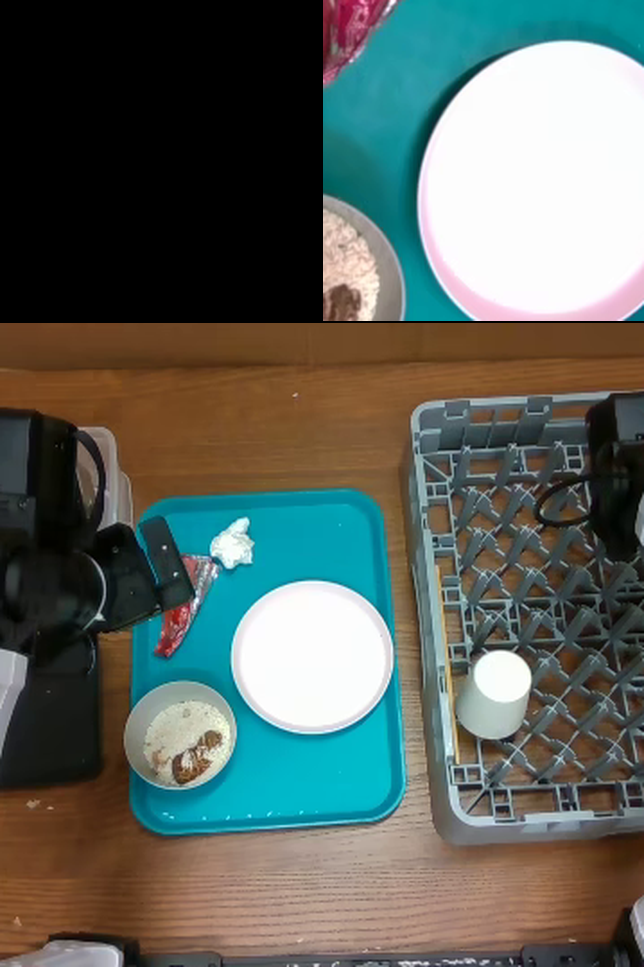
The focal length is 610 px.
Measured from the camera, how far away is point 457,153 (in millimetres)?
367

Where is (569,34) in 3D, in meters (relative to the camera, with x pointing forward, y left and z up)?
(0.393, -0.053, 0.079)

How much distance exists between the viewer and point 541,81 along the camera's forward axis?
0.38 meters

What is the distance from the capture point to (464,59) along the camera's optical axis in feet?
1.22

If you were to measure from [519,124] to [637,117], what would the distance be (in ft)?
0.26

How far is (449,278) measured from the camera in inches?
14.42

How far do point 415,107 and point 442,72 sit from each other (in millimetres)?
27

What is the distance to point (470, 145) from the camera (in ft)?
1.22

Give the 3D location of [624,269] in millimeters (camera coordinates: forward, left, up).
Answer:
(415, -93, -73)

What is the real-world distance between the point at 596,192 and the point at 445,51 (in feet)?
0.44

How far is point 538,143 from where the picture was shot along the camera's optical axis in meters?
0.39

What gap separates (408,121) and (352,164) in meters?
0.04

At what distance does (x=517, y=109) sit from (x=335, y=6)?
125 mm

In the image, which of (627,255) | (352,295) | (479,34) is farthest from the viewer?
(627,255)

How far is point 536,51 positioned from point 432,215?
11.5 centimetres

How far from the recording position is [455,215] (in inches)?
14.61

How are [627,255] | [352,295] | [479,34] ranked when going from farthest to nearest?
1. [627,255]
2. [479,34]
3. [352,295]

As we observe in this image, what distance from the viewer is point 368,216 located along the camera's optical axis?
1.180 ft

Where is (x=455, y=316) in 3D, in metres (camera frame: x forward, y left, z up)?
(0.384, 0.018, -0.099)

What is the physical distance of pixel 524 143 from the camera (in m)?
0.38

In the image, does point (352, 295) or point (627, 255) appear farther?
point (627, 255)
